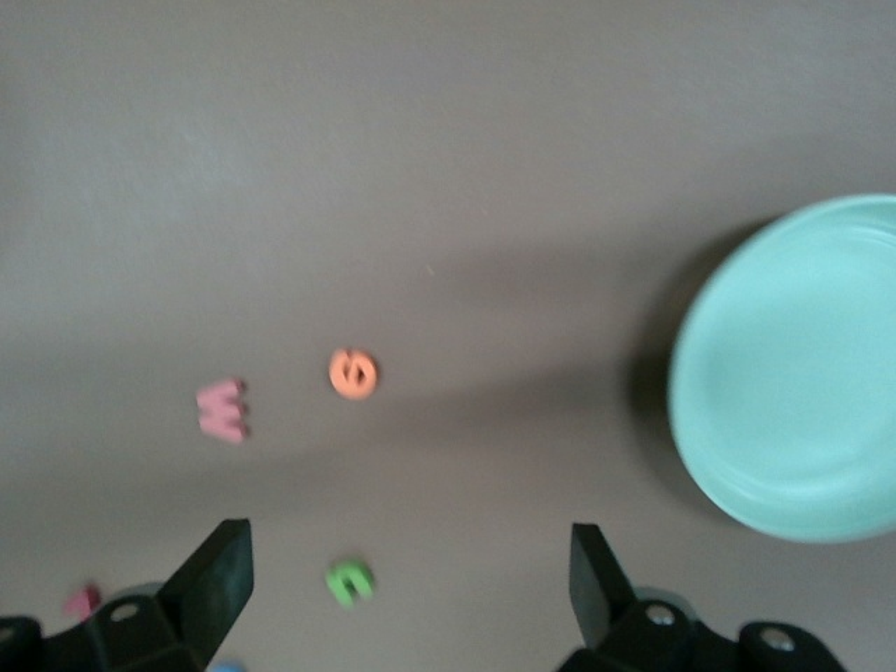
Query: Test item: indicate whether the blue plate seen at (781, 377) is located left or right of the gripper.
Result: right
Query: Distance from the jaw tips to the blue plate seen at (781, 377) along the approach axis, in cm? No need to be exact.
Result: 15 cm
